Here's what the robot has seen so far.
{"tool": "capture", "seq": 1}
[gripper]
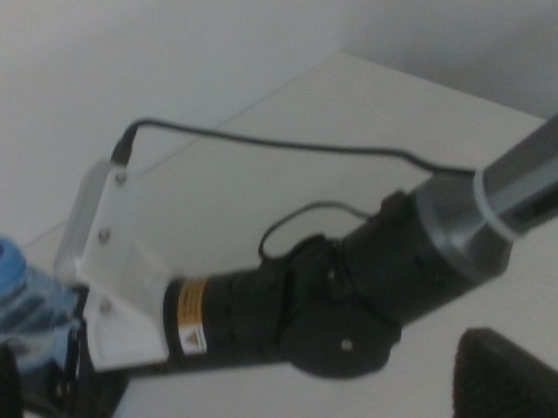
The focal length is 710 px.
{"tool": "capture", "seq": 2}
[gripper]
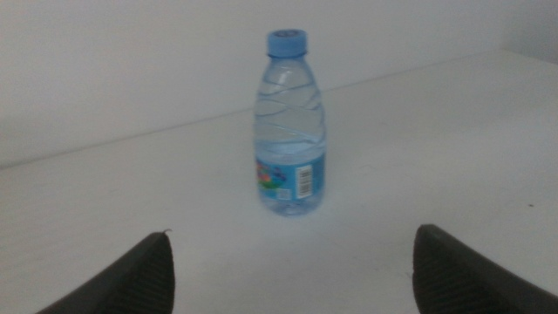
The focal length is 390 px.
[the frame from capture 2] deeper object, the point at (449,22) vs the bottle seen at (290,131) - the point at (449,22)
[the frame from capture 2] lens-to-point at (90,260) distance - 34.5 cm
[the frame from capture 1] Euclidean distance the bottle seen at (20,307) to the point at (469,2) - 74.6 cm
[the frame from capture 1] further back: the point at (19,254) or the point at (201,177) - the point at (201,177)
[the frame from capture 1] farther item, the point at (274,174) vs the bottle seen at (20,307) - the point at (274,174)
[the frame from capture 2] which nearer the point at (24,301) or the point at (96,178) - the point at (24,301)
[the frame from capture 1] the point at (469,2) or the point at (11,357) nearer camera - the point at (11,357)
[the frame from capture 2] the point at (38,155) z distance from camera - 50.1 cm
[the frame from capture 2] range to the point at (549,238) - 33.4 cm
